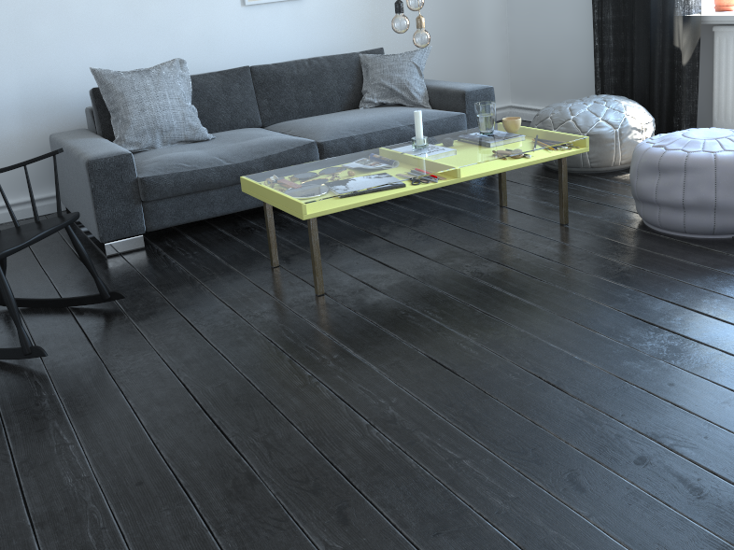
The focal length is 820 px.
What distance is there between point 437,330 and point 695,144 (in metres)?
1.46

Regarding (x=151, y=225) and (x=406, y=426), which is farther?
(x=151, y=225)

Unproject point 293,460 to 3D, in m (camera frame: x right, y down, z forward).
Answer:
(-0.19, 0.47, 2.14)

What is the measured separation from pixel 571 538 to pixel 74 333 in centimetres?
198

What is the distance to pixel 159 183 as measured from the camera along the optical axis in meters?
3.85

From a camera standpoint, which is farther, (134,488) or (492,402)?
(492,402)

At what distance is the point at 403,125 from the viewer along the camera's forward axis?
448 cm

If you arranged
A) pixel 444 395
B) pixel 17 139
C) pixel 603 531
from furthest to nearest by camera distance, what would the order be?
pixel 17 139 > pixel 444 395 > pixel 603 531

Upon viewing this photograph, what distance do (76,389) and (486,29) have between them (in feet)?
14.5

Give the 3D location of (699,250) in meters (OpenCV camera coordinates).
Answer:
(1.31, -0.10, 3.31)

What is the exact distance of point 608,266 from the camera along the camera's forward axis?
10.6 feet

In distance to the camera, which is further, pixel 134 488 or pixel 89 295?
pixel 89 295

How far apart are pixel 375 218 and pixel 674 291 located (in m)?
1.58

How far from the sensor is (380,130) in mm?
4410

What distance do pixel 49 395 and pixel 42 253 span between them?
1636mm

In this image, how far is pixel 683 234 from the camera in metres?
3.48

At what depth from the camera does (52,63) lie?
179 inches

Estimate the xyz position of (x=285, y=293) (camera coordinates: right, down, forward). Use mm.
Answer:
(-321, 71, 3235)

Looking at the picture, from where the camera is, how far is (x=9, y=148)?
15.0 feet

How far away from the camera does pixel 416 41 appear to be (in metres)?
3.32

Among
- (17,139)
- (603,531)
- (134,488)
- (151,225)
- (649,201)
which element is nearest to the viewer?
(603,531)

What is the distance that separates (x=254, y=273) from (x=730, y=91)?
298 cm

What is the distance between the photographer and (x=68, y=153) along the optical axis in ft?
13.2
